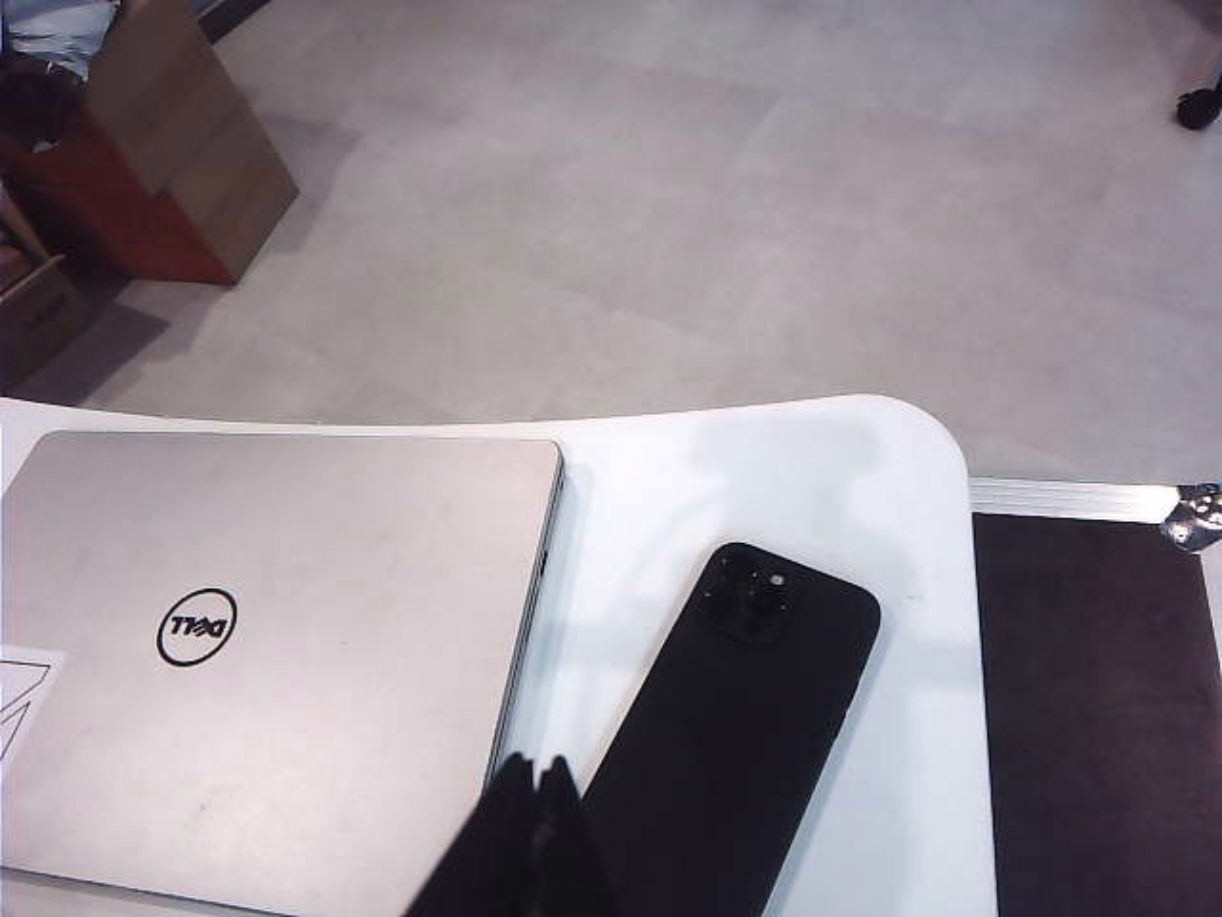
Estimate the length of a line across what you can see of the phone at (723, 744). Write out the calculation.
True size ≈ 7.9 cm
Opposite edges: (632, 705), (816, 784)
Size in pixels = √((816 − 632)² + (784 − 705)²) = 200 px
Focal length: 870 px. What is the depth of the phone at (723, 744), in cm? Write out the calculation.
Depth = focal length × true size / size in pixels = 870 × 7.9 / 200 = 34.4 cm
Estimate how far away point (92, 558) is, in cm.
45.7
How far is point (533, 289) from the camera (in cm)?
155.9
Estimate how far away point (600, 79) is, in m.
1.90
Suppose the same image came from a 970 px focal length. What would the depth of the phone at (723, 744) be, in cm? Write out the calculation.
Depth = focal length × true size / size in pixels = 970 × 7.9 / 200 = 38.3 cm
